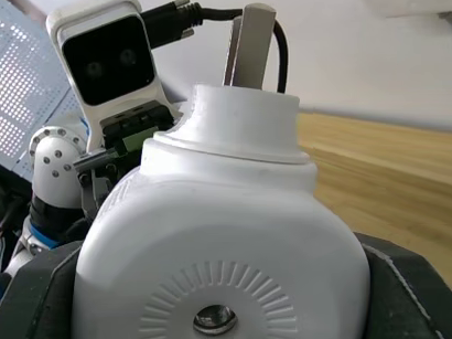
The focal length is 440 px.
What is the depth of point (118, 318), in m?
0.08
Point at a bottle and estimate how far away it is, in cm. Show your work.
Location: (222, 283)
Edge pixels: (81, 254), (368, 290)
Apparent size = √((368 − 81)² + (290 − 254)²) = 289 px
Real size ≈ 5.4 cm
Distance from the camera = focal length × real size / apparent size = 440 × 5.4 / 289 = 8.2 cm
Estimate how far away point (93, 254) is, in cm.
7.9
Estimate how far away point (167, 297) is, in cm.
7.9
